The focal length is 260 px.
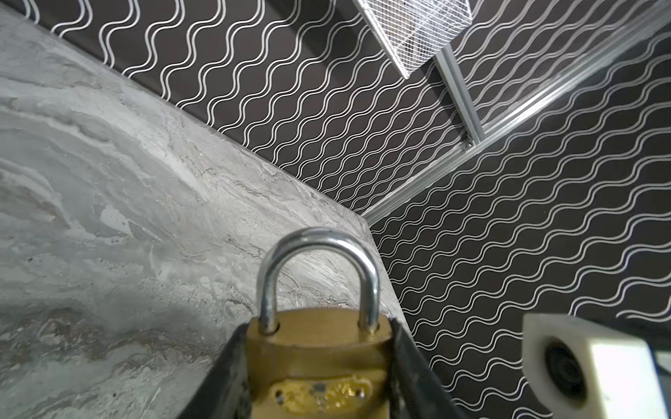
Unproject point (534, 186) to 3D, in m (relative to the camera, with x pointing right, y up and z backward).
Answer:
(0.482, 0.055, -0.654)

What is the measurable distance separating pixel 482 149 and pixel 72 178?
861 mm

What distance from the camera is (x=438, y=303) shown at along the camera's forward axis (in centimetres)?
71.2

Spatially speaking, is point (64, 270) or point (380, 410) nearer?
point (380, 410)

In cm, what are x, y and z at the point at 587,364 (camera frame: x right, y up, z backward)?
(8.7, -5.0, -9.8)

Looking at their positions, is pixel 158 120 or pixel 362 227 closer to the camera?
pixel 158 120

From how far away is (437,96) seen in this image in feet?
2.03

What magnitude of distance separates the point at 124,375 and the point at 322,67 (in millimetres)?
489

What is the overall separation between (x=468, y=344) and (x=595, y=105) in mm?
604

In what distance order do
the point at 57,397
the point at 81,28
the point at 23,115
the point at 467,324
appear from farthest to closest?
the point at 467,324 → the point at 81,28 → the point at 23,115 → the point at 57,397

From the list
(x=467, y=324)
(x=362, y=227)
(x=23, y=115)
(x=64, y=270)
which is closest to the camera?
(x=64, y=270)

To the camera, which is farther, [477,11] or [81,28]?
[477,11]

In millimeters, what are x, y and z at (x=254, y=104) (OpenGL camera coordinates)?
(-159, 194, -490)

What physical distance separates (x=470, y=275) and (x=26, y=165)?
0.79 meters

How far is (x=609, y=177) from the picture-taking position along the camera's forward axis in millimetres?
575

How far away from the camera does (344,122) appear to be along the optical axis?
23.35 inches

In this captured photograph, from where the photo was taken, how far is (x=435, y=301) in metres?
0.72

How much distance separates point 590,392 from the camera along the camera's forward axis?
0.10 meters

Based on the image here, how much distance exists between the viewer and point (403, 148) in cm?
71.9

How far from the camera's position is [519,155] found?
69.6 cm

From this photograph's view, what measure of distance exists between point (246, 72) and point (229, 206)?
22.9 cm

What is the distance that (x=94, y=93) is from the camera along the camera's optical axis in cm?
30.2

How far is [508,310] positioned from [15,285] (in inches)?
30.38
